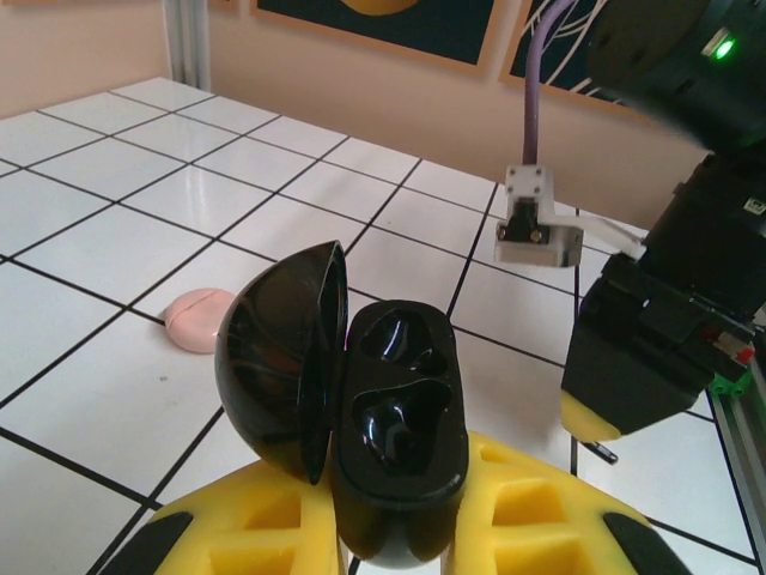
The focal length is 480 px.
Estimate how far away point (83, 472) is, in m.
0.226
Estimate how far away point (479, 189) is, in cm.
56.3
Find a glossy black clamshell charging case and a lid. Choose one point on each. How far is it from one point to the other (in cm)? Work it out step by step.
Glossy black clamshell charging case: at (381, 392), depth: about 7.5 cm
Lid: at (283, 328), depth: about 6.7 cm
Gap in the image plane: about 1.7 cm
Depth gap = 7.5 - 6.7 = 0.8 cm
Distance = sqrt(gap in the image plane^2 + depth gap^2) = sqrt(1.7^2 + 0.8^2) = 1.9 cm
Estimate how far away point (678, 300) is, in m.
0.189
